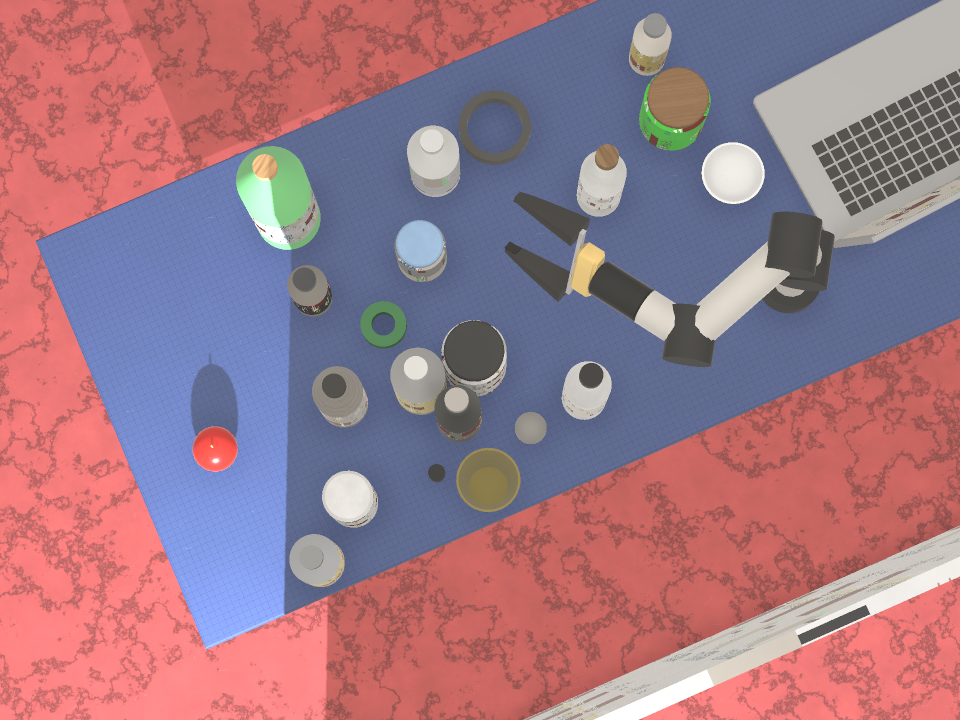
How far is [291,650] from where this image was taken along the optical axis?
11.983 feet

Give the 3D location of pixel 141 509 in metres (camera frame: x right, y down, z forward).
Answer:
(-0.570, 0.252, 3.687)

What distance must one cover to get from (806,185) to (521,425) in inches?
20.06

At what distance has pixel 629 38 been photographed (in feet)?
9.886

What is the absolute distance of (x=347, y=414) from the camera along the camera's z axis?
2.814m

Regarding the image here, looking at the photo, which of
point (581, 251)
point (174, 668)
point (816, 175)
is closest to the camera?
point (581, 251)

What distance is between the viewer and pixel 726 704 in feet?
11.926

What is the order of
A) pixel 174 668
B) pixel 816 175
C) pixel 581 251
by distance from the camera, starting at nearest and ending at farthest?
1. pixel 581 251
2. pixel 816 175
3. pixel 174 668

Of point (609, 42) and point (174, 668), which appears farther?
point (174, 668)

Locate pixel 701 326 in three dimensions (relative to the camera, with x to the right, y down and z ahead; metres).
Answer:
(0.278, -0.042, 2.753)

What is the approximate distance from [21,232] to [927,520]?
1.614 meters

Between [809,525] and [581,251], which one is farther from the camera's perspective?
[809,525]

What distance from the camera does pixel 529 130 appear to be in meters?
2.971

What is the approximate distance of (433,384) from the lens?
2.782 metres

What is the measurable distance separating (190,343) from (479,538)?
878 mm

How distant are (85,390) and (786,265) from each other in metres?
1.478

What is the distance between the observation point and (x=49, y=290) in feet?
12.271

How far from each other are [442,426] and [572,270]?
264 millimetres

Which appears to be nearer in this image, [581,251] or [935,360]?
[581,251]

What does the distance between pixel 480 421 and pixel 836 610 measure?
1.946 ft

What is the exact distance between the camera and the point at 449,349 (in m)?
2.806

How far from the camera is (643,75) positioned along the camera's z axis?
3.006 metres

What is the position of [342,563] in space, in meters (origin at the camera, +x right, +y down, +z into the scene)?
(-0.180, 0.266, 2.868)
